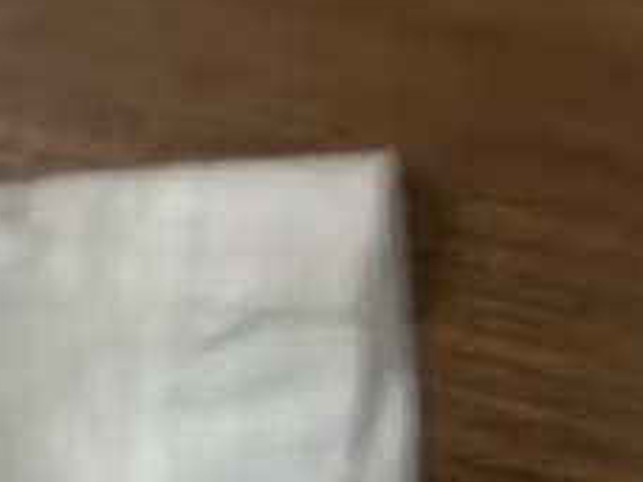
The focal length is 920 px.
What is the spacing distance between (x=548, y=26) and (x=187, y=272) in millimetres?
55

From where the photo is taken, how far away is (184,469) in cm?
11.2

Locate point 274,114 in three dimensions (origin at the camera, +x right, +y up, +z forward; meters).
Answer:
(-0.006, 0.017, 0.120)

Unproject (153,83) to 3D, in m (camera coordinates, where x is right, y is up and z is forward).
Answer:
(-0.023, 0.021, 0.122)

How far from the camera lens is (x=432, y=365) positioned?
0.11 metres

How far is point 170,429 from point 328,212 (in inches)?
1.32

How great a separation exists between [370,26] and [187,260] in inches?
1.52

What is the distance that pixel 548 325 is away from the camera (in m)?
0.11

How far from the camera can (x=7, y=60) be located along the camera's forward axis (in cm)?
12.4

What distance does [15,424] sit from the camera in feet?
0.38

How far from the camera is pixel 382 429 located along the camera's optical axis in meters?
0.11

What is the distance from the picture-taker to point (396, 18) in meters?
0.12

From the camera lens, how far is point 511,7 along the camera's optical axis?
0.396ft

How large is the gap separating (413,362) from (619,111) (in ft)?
0.13

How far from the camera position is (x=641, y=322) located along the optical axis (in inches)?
4.45

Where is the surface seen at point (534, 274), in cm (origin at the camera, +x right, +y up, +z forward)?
(2.5, -0.4, 11.5)

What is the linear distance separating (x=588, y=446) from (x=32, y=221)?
74 millimetres

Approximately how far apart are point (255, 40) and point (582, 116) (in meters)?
0.04
